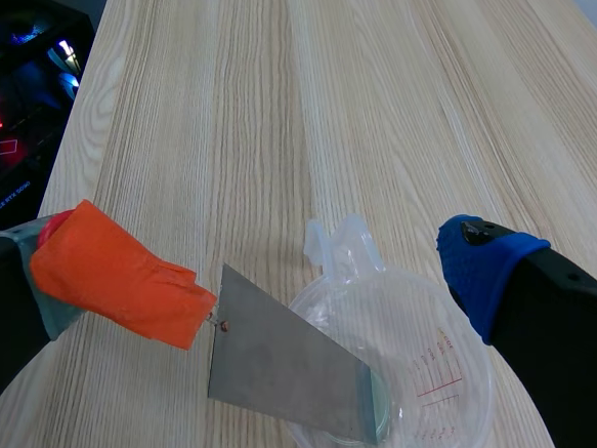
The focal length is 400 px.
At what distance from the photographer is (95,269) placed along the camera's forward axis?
0.089m

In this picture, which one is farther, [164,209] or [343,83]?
[343,83]

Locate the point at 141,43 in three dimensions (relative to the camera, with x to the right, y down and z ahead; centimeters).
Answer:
(-16.0, -18.5, 41.1)

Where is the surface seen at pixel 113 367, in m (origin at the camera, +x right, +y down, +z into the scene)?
(-0.110, 0.085, 0.241)

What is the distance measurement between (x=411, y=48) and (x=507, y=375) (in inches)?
13.56

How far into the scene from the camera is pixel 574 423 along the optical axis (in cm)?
7.0

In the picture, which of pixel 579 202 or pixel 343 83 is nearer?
pixel 579 202

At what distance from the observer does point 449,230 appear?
105mm

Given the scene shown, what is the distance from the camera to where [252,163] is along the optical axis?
33.3 centimetres

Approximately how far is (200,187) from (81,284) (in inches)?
9.29

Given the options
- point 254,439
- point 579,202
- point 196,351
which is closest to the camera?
point 254,439

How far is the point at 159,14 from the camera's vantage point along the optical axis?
44.0 cm

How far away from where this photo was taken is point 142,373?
24.0 cm

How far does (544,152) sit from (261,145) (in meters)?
0.260

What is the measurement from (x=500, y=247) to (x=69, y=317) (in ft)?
0.341

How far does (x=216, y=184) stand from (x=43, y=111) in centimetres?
90.2

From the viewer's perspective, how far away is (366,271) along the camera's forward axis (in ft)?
0.643

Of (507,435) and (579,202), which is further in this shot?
(579,202)

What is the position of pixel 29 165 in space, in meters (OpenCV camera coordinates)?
(-0.603, -0.131, 0.908)

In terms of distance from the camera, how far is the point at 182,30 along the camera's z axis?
0.428 m

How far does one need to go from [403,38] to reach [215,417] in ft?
1.379

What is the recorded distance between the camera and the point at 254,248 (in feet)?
0.950

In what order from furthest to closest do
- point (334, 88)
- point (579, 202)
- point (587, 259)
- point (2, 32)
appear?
point (2, 32), point (334, 88), point (579, 202), point (587, 259)
